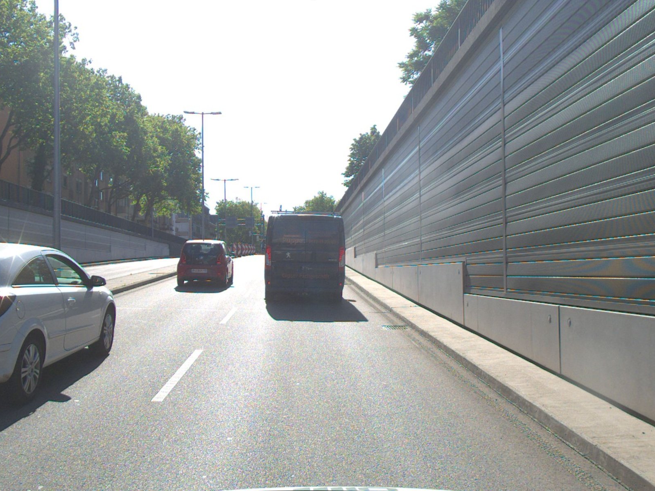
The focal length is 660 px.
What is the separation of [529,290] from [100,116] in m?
53.4

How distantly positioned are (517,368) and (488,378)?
35 centimetres

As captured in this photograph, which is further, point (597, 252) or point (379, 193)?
point (379, 193)

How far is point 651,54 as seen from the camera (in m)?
5.38

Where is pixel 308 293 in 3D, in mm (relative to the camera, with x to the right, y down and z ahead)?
(-452, 1108, 15833)

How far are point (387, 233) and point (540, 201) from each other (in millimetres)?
12675

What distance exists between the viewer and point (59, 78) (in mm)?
15565

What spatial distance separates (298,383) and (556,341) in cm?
286

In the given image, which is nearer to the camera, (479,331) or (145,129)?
(479,331)

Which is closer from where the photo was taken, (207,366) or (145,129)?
(207,366)

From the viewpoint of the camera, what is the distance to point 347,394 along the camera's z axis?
6910 mm

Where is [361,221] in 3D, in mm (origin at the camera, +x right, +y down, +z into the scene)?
(1451, -957, 28189)

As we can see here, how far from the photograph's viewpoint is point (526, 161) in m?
8.26

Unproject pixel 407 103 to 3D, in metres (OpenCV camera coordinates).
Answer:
(2.19, -3.69, 18.08)

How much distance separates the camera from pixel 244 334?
433 inches

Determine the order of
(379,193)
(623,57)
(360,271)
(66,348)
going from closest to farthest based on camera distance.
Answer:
(623,57) → (66,348) → (379,193) → (360,271)

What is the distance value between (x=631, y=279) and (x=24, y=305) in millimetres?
5340

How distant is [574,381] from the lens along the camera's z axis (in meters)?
6.84

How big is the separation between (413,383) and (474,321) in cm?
331

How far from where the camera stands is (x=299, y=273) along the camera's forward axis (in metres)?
16.1

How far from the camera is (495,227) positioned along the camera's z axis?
9434 mm

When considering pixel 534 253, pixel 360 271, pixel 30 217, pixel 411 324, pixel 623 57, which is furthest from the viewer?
pixel 30 217

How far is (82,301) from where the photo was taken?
7472 mm
